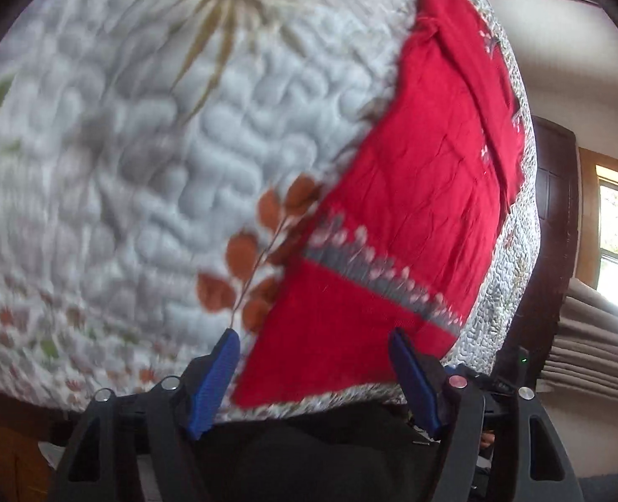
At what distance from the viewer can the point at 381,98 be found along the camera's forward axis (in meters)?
0.14

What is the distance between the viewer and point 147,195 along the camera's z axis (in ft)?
0.32

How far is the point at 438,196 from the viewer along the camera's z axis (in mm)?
214

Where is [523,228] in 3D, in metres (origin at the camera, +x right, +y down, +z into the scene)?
(0.642, -0.079, 0.568)

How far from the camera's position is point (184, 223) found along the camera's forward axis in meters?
0.11

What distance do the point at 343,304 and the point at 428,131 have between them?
0.517ft

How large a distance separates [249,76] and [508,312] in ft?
3.20

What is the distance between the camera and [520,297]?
2.325 ft

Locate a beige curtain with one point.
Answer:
[598, 339]

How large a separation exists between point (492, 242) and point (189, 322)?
0.49 metres

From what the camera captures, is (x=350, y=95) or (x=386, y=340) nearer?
(x=350, y=95)

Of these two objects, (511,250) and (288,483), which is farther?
(511,250)

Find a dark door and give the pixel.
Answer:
[556, 197]

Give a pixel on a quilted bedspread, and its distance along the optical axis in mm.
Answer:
[231,126], 105 mm

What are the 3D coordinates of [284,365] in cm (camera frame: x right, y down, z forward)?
(-1.8, 8.2, 17.2)

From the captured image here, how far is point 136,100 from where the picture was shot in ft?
0.26

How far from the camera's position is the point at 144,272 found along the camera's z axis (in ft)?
0.35

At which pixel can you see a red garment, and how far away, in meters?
(419,168), 0.184 meters

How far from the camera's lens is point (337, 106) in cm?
13.1

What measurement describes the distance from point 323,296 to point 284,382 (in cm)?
7.6

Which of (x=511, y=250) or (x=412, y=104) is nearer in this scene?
(x=412, y=104)
